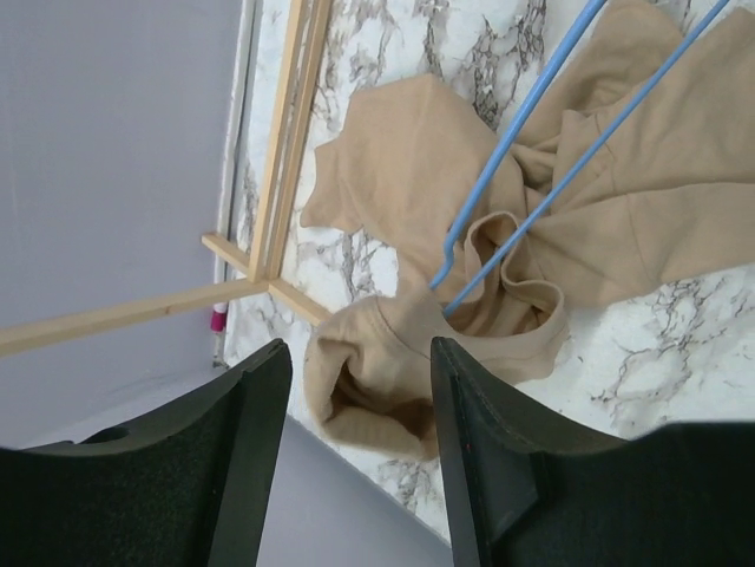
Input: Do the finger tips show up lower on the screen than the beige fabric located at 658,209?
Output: yes
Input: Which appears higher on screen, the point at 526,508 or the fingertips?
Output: the fingertips
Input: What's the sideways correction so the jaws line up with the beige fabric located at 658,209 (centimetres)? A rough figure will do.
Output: right by 19 cm
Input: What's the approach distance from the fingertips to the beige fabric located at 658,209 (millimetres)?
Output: ~151 mm
